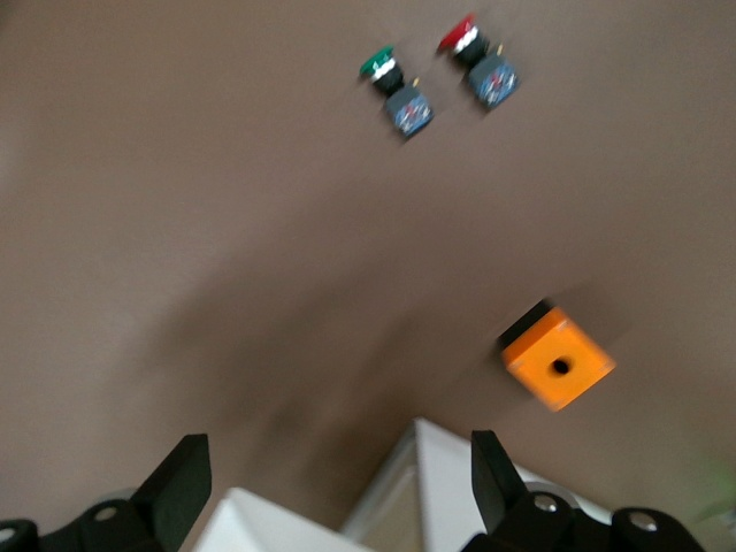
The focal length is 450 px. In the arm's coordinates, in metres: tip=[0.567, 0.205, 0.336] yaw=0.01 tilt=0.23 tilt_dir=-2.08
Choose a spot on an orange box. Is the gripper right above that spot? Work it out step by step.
Orange box: at (547, 353)
Where the gripper would land: (392, 236)
Gap right in the image ≈ 0.162 m
Gap up in the image ≈ -0.108 m
Image right, in the arm's axes = (cos(yaw), sin(yaw)) = (cos(0.01), sin(0.01)) = (1.000, 0.010)
Image up, in the arm's axes = (-sin(yaw), cos(yaw)) = (-0.010, 1.000)
Move = gap right · image right + gap up · image up = 0.162 · (1.000, 0.010) + (-0.108) · (-0.010, 1.000) = (0.163, -0.106) m
Goal = tip + move = (0.567, 0.205) + (0.163, -0.106) = (0.730, 0.099) m
Length of the move = √(0.163² + (-0.106)²) = 0.194 m
Lined up (within 0.02 m)? 0.194 ≥ 0.02, so no
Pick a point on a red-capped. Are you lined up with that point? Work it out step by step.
Red-capped: at (464, 28)
Where the gripper would land: (392, 236)
Gap right in the image ≈ 0.065 m
Gap up in the image ≈ 0.197 m
Image right, in the arm's axes = (cos(yaw), sin(yaw)) = (cos(0.01), sin(0.01)) = (1.000, 0.010)
Image up, in the arm's axes = (-sin(yaw), cos(yaw)) = (-0.010, 1.000)
Move = gap right · image right + gap up · image up = 0.065 · (1.000, 0.010) + 0.197 · (-0.010, 1.000) = (0.063, 0.198) m
Goal = tip + move = (0.567, 0.205) + (0.063, 0.198) = (0.630, 0.403) m
Length of the move = √(0.063² + 0.198²) = 0.208 m
Lined up (within 0.02 m)? 0.208 ≥ 0.02, so no
